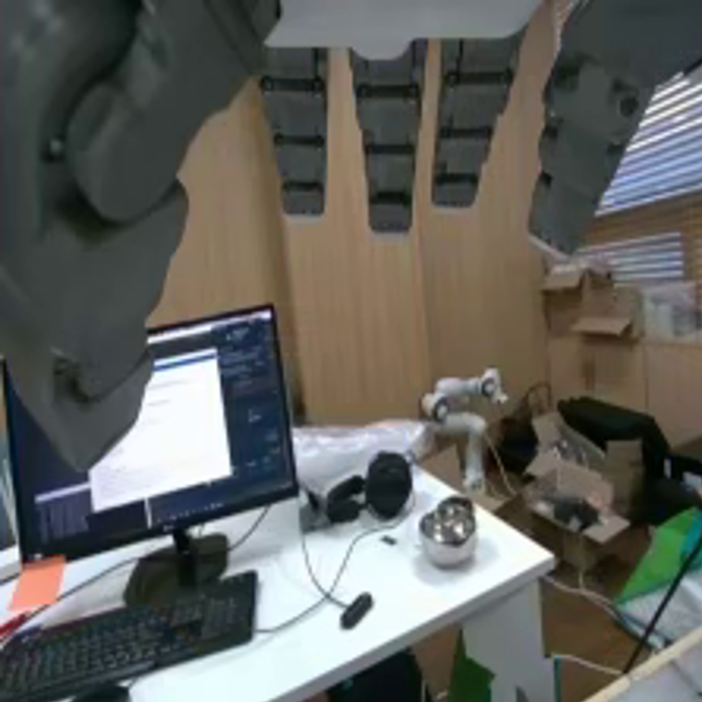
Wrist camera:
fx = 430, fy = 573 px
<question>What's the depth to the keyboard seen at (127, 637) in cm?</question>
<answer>74</answer>
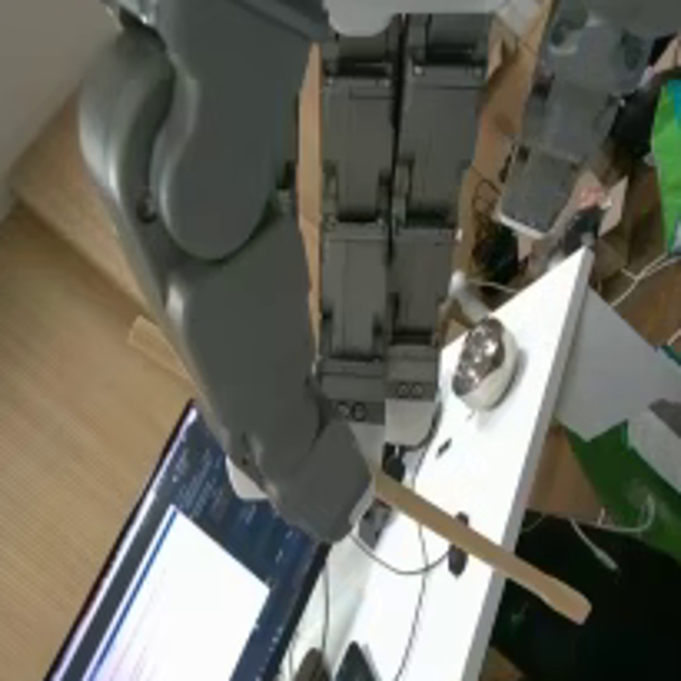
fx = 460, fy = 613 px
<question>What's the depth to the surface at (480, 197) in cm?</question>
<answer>316</answer>
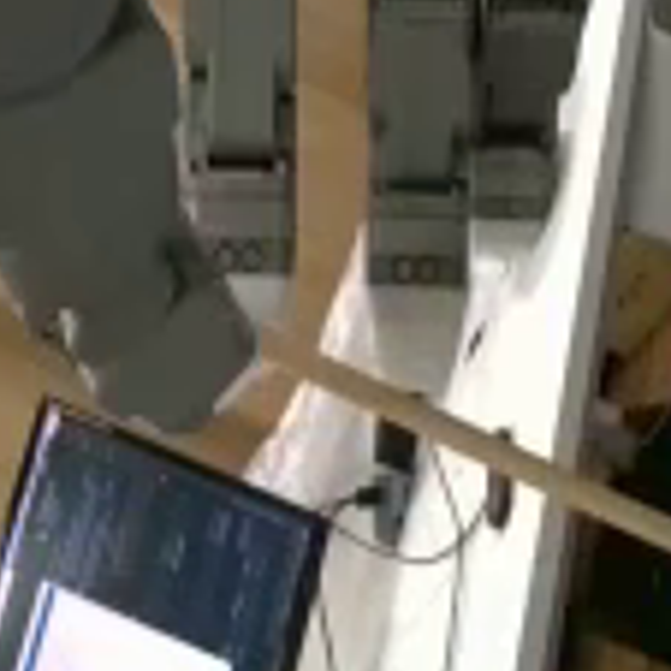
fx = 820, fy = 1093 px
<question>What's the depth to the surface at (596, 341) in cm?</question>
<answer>58</answer>
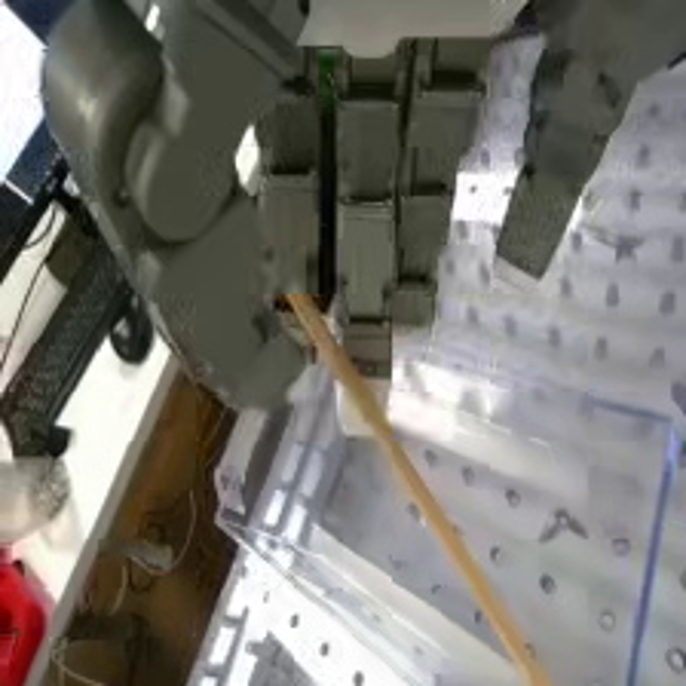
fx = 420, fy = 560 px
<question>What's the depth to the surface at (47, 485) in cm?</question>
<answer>53</answer>
